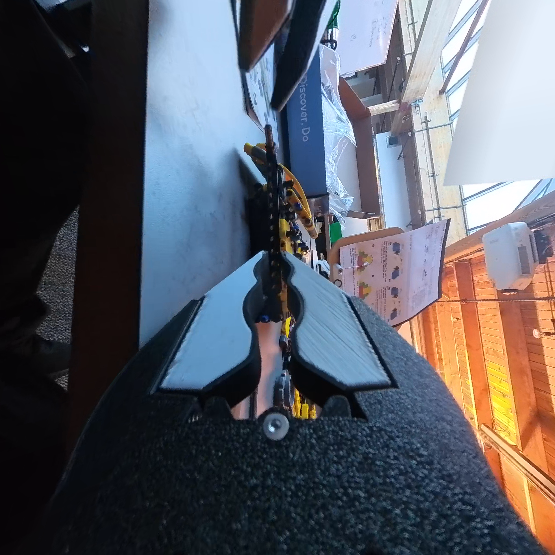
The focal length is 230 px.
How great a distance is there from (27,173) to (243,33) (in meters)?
0.171

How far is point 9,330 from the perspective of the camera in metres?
0.263

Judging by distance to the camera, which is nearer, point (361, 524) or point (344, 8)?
point (361, 524)

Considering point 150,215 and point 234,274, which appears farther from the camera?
point 234,274

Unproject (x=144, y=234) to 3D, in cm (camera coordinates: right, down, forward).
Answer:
(-5.0, -1.6, 8.7)

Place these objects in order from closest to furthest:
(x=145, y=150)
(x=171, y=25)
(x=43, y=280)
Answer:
(x=145, y=150) < (x=171, y=25) < (x=43, y=280)

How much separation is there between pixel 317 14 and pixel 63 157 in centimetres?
19.4

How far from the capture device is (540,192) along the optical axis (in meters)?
4.585

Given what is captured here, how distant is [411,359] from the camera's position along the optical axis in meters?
0.072

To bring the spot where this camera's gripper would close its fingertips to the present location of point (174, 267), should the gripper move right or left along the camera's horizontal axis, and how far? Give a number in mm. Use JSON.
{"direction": "left", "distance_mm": 45}

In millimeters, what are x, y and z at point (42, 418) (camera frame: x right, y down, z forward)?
(-169, 102, 167)

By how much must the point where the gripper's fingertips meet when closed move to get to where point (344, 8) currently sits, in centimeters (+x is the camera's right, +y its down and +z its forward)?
(65.9, -261.2, 212.1)

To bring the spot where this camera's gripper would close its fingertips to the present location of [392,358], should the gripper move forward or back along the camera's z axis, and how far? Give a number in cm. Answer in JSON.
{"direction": "back", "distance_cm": 8.1}

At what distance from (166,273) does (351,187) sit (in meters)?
0.716

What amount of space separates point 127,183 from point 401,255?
69.1 cm

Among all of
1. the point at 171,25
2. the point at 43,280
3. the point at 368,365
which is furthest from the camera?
the point at 43,280

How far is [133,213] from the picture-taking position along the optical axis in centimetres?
8.7

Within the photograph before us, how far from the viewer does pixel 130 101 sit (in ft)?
0.305

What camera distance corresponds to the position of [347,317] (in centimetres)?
8.7

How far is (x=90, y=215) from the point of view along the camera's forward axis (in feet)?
0.302

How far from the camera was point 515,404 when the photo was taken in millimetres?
3638

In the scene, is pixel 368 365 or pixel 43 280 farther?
pixel 43 280

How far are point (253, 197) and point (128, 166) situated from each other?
129 millimetres

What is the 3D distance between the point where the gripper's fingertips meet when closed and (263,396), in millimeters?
128

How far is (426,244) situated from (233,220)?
721 mm

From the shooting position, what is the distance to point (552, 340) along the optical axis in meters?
3.167

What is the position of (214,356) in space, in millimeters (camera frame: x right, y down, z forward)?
(-19, 24, 72)
